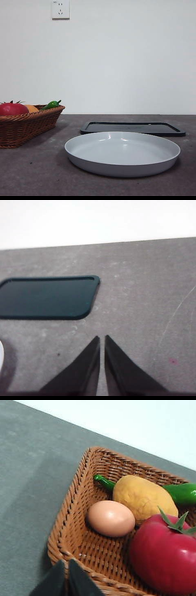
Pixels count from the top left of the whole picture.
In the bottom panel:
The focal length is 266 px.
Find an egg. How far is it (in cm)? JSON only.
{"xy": [111, 517], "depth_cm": 31.4}
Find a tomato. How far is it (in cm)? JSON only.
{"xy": [170, 555], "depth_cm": 24.7}
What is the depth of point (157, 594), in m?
0.284
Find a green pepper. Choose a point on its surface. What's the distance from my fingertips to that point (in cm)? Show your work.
Where the fingertips would meet: pixel (68, 567), depth ≈ 12.3 cm
Green pepper: pixel (185, 493), depth ≈ 39.2 cm
Ahead = object depth − fingertip depth = 39.2 − 12.3 = 26.9 cm
Right of the fingertips ≈ 17.3 cm
Down from the fingertips ≈ -4.4 cm
Straight-line distance = √(ahead² + right² + down²) = √(26.9² + 17.3² + (-4.4)²) = 32.3 cm
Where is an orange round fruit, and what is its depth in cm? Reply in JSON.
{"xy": [144, 498], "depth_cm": 34.3}
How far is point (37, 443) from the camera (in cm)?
52.6
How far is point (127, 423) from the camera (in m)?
0.679
